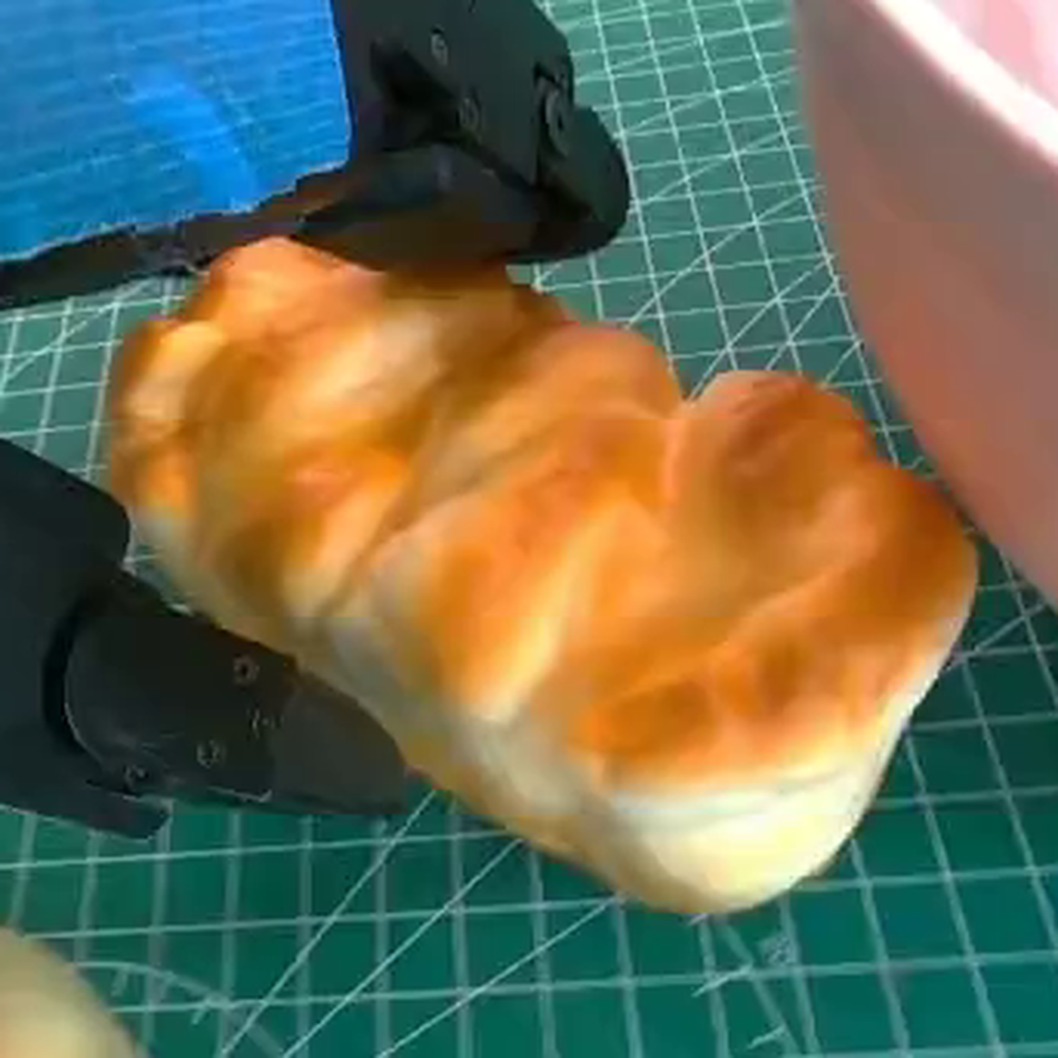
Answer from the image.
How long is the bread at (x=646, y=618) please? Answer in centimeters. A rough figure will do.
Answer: 10 centimeters.
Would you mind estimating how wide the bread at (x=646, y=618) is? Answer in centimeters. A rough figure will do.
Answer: 6 centimeters.
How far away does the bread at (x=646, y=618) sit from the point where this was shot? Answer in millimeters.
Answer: 129 millimeters.
